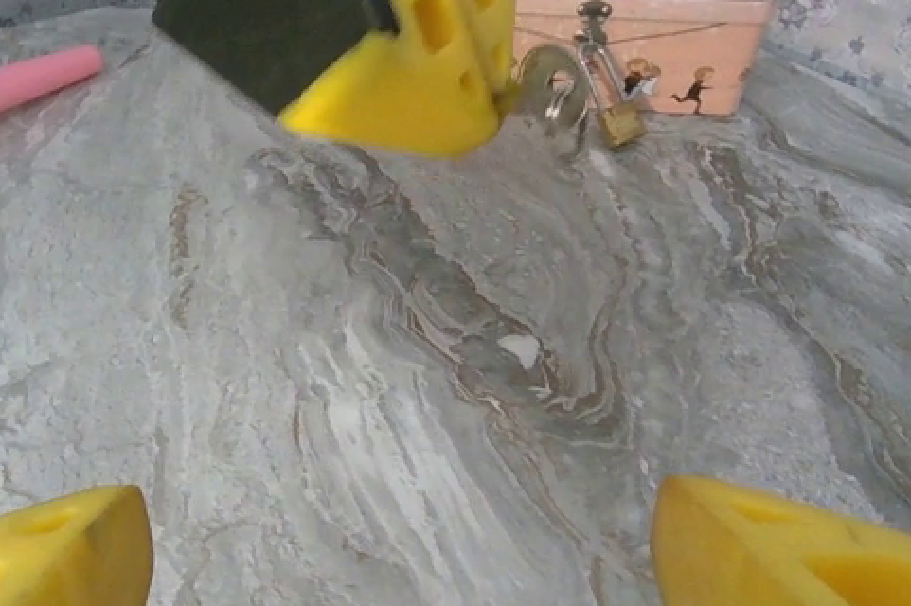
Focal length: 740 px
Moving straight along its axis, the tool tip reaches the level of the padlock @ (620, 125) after 40.0 centimetres.
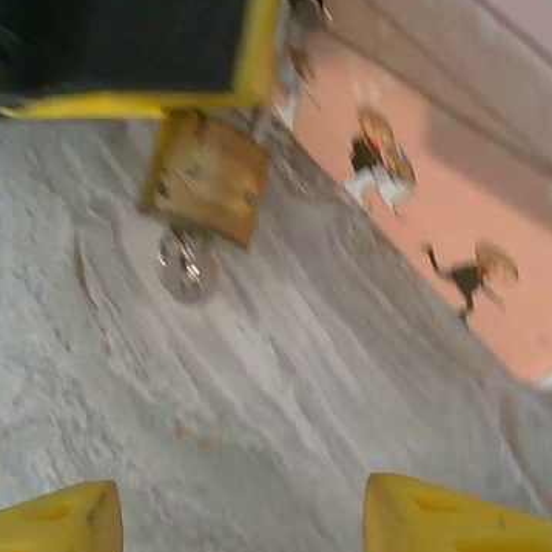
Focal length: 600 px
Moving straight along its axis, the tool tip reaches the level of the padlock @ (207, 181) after 5.8 centimetres.
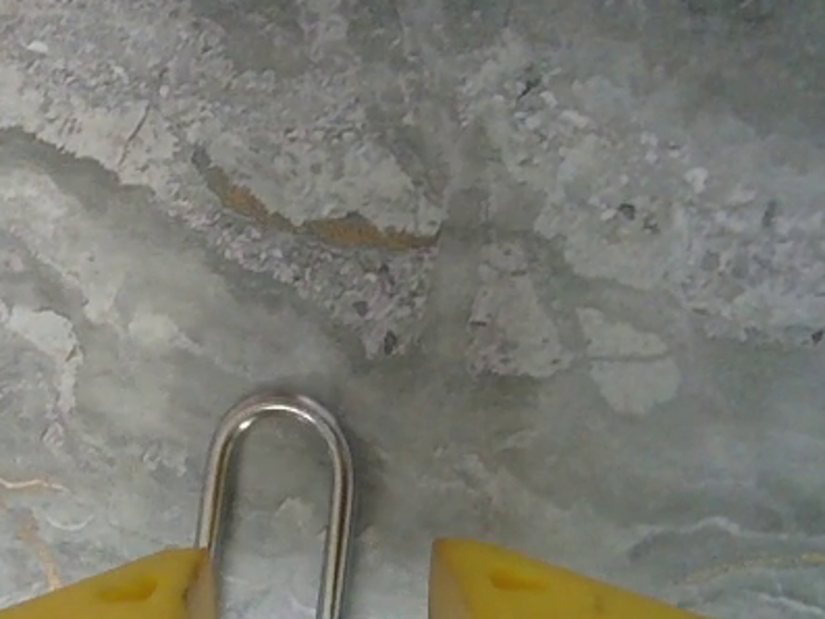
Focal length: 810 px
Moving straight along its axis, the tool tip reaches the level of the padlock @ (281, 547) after 2.7 centimetres.
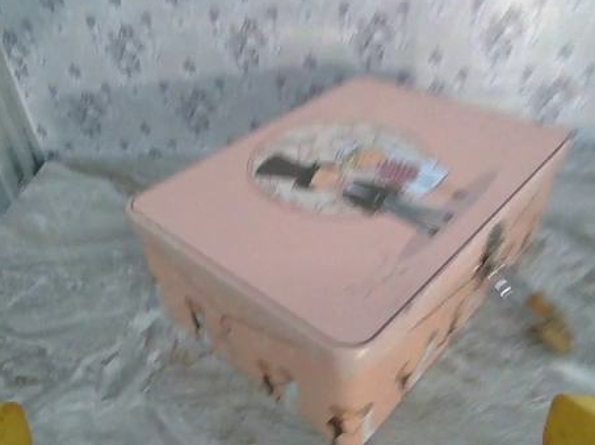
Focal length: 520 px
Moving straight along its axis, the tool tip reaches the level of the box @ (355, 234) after 17.8 centimetres.
